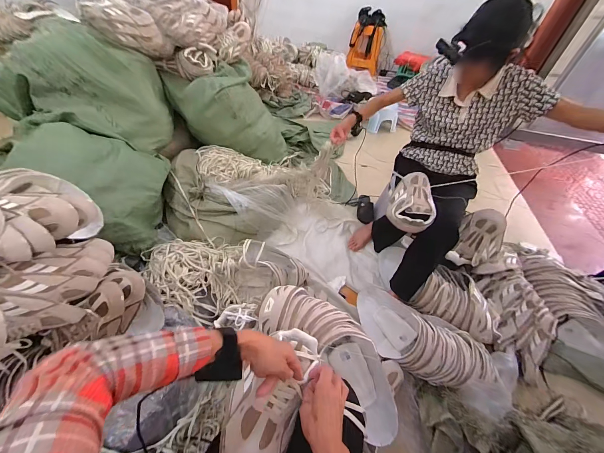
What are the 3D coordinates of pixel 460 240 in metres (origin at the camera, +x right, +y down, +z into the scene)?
(0.668, 0.060, 1.109)

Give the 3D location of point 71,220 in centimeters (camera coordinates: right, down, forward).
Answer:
(-55.6, -1.4, 63.6)

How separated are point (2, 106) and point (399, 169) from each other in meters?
1.708

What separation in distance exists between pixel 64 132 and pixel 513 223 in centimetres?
224.7

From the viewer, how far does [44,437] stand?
7.91 inches

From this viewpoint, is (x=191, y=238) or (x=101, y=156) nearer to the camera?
(x=101, y=156)

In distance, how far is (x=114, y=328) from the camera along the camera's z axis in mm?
680

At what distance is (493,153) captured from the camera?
1990 mm

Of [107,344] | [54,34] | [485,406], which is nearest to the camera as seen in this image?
[107,344]

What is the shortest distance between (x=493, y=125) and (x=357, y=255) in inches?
29.75

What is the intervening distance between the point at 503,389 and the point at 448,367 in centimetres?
21.6

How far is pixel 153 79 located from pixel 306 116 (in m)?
1.302

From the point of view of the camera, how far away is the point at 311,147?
5.926ft

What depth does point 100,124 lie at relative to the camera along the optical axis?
110.2 centimetres

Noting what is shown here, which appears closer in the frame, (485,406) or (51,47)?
(485,406)

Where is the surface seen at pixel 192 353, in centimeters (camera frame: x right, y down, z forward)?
(-13.9, 16.1, 33.5)

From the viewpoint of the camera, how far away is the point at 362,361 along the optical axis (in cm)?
61.8

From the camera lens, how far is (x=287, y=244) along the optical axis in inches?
48.18

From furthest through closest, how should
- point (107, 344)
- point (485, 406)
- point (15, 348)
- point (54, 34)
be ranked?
point (54, 34), point (485, 406), point (15, 348), point (107, 344)

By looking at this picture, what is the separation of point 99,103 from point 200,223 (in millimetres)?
637

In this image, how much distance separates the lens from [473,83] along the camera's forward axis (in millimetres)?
995

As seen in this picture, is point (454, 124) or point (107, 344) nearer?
point (107, 344)

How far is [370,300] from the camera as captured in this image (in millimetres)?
988
